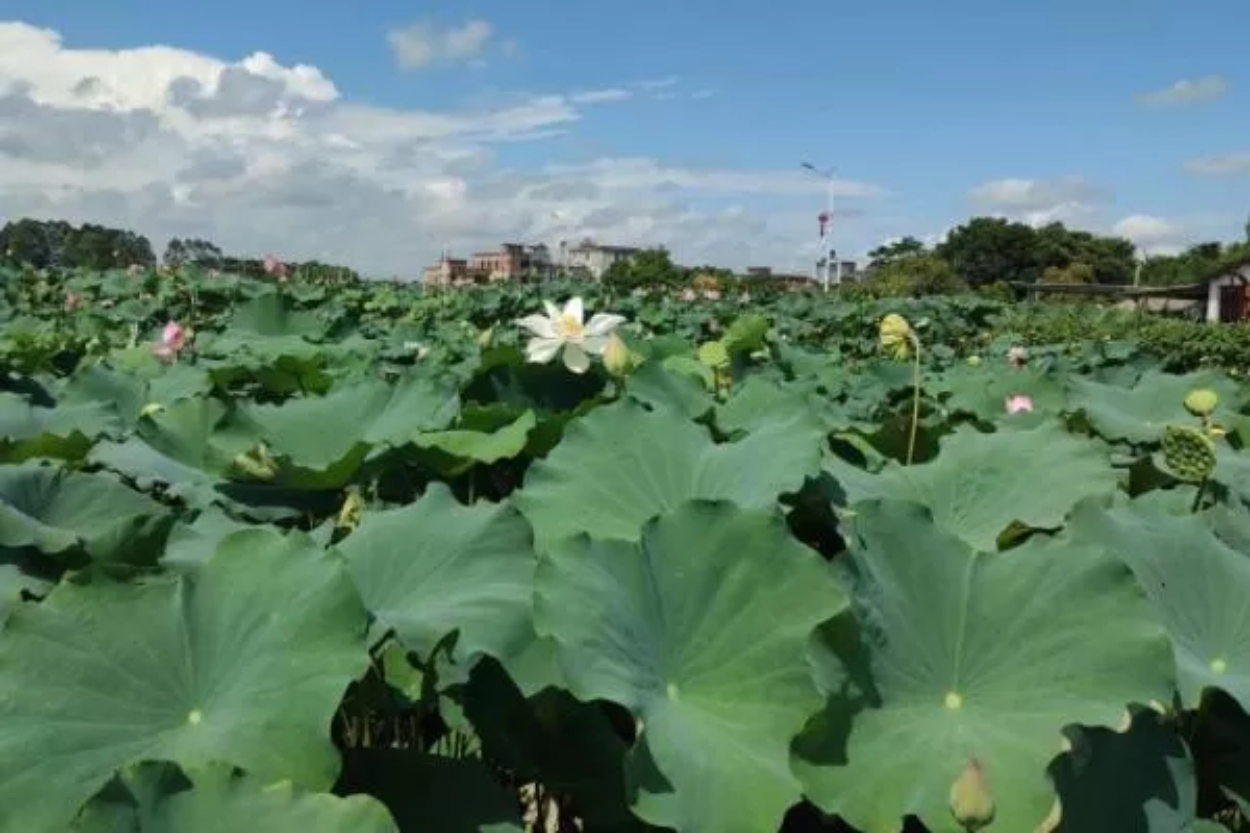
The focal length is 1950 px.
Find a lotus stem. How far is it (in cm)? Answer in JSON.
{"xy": [915, 400], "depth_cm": 370.7}
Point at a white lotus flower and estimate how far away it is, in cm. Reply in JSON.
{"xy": [567, 334], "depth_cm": 374.7}
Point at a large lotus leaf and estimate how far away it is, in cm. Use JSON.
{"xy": [659, 469], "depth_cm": 354.5}
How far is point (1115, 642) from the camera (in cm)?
341.9
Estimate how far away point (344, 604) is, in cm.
340.2
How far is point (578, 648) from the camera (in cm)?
339.4
